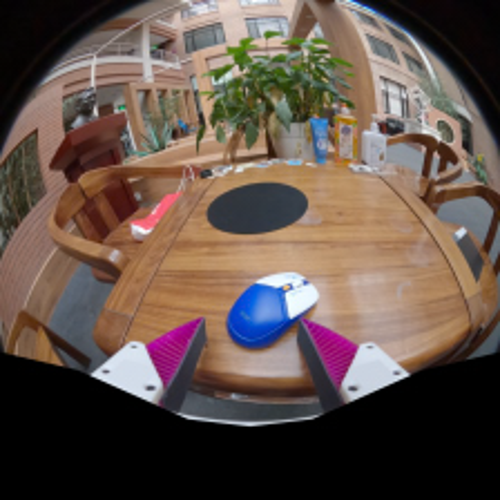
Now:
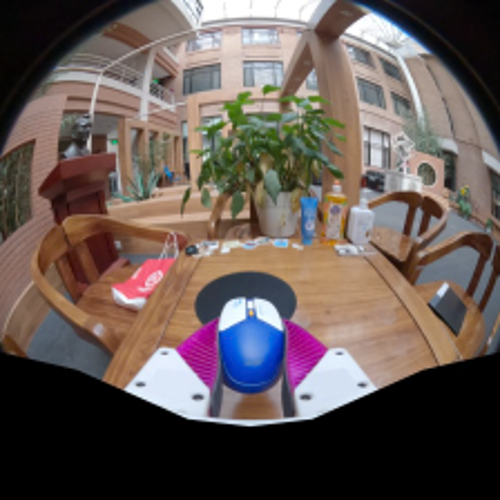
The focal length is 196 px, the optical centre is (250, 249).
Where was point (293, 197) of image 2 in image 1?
[306, 126]
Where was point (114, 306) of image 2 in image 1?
[134, 243]
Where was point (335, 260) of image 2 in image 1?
[349, 175]
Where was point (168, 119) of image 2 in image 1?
[175, 76]
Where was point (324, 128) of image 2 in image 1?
[332, 65]
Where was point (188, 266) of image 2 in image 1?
[202, 186]
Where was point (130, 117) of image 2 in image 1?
[135, 81]
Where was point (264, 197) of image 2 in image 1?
[278, 127]
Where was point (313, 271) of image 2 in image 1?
[326, 182]
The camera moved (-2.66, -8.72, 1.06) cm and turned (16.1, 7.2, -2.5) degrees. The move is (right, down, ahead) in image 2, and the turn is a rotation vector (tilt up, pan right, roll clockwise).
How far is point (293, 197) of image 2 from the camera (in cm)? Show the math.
Same point in image 1: (306, 126)
Lens distortion: too large to triangulate
Estimated depth ≈ 98.8 cm
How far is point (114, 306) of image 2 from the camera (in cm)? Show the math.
Same point in image 1: (134, 243)
Lens distortion: too large to triangulate
Estimated depth ≈ 60.3 cm
